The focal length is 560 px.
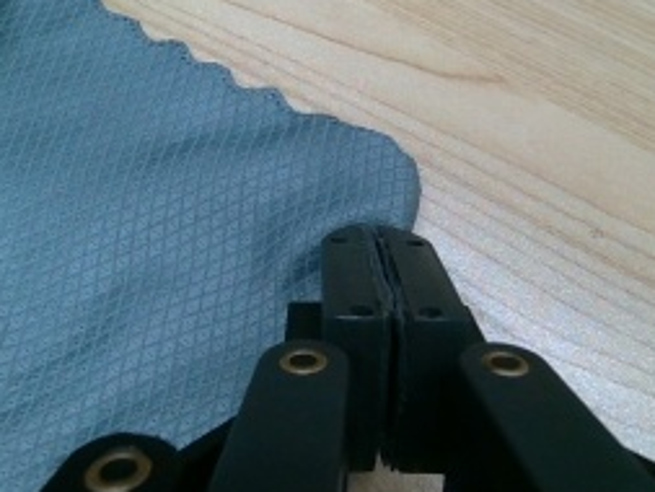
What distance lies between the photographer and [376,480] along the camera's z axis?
10.1 centimetres

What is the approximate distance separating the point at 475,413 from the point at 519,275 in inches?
2.31

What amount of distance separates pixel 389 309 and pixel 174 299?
37 millimetres

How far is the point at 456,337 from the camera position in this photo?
2.92 inches

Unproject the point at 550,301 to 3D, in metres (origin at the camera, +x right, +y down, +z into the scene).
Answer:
(0.046, 0.011, 0.115)

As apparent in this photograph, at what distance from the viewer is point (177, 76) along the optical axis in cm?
13.1

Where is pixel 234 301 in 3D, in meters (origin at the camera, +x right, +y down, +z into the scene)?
(-0.016, 0.009, 0.095)

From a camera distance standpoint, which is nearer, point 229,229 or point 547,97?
point 229,229

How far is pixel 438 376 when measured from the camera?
0.07 meters

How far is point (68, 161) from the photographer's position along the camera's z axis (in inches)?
4.82

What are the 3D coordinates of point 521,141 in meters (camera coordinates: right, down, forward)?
(0.045, -0.024, 0.130)

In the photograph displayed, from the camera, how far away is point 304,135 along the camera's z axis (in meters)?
0.11

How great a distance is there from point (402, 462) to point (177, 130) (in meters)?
0.07

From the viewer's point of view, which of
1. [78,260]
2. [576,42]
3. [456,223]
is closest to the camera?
[78,260]

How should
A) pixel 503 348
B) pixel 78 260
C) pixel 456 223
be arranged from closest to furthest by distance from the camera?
pixel 503 348
pixel 78 260
pixel 456 223

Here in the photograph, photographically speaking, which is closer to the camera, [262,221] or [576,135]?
[262,221]

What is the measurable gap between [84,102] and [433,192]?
8.2 centimetres

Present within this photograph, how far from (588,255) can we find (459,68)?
0.176 feet

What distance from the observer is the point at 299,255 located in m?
0.10

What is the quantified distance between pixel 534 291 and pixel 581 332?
0.01 metres

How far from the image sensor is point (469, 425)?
0.218 ft

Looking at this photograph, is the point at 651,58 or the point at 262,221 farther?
the point at 651,58

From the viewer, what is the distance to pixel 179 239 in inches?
3.86
